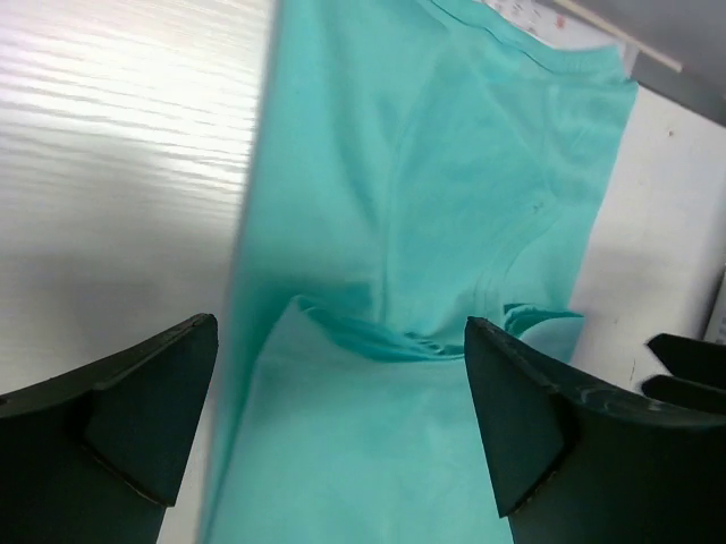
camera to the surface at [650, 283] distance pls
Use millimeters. The depth is 378mm.
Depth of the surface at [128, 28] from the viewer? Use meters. Maybe 0.171m.
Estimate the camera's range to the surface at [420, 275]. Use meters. Depth: 0.261m.
